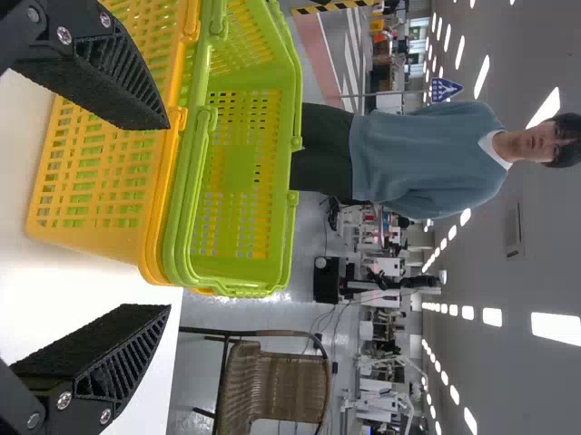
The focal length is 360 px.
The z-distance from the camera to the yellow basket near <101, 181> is 0.32 m.
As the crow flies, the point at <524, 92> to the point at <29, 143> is 5.90 m.
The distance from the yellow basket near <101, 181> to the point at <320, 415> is 1.76 m.
